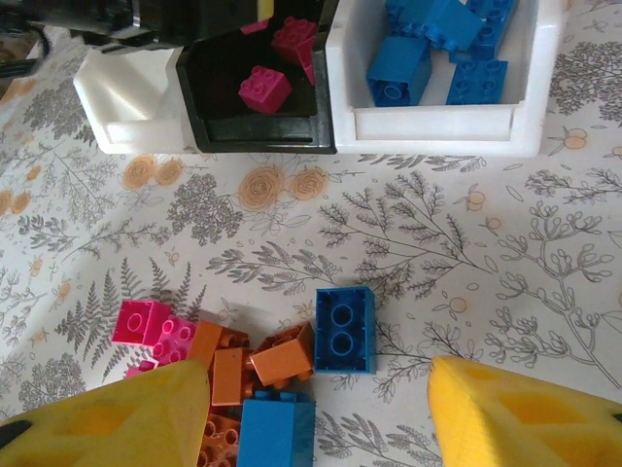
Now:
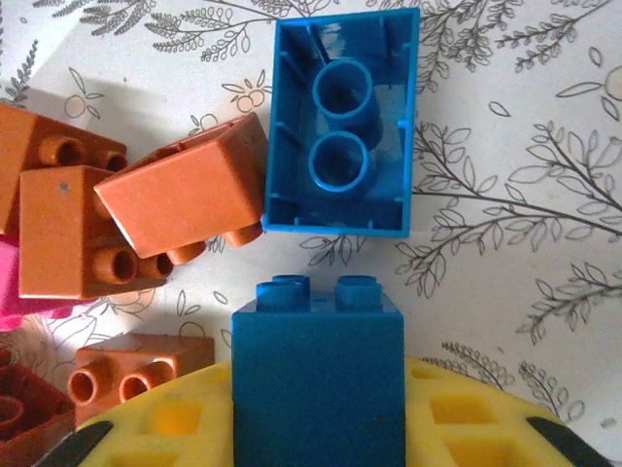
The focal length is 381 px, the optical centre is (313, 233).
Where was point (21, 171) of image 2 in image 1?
[215, 350]
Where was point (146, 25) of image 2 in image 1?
[258, 279]
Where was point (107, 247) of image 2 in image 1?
[249, 382]
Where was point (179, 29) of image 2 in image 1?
[273, 281]
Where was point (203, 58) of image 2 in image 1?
[284, 294]
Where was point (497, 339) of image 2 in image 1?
[420, 421]
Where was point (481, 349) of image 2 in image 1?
[414, 427]
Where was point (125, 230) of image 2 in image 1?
[259, 374]
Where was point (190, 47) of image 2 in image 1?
[278, 289]
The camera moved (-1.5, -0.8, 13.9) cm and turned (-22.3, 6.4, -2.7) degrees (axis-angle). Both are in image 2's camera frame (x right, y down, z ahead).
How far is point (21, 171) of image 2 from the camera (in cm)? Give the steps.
Match in image 1: (215, 350)
Lens distortion: small
Without the rotation = (215, 350) rotated by (22.3, -6.4, 2.7) degrees = (171, 194)
Parallax in x = 171 - 21 = 150 px
Pixels from centre = 171 - 313 = -142 px
Depth = (focal length × move right - pixels from centre × move ahead) / parallax = (381 × (-1.5) - (-142) × 13.9) / 150 = (-571.5 - (-1973.8)) / 150 = 1402.3 / 150 = 9.3 cm
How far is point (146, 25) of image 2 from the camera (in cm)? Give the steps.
Match in image 1: (258, 279)
Lens distortion: small
Without the rotation = (258, 279) rotated by (22.3, -6.4, 2.7) degrees = (212, 123)
Parallax in y = 123 - 25 = 98 px
Pixels from centre = 123 - 233 = -110 px
Depth = (focal length × move down - pixels from centre × move ahead) / parallax = (381 × (-0.8) - (-110) × 13.9) / 98 = (-304.8 - (-1529)) / 98 = 1224.2 / 98 = 12.5 cm
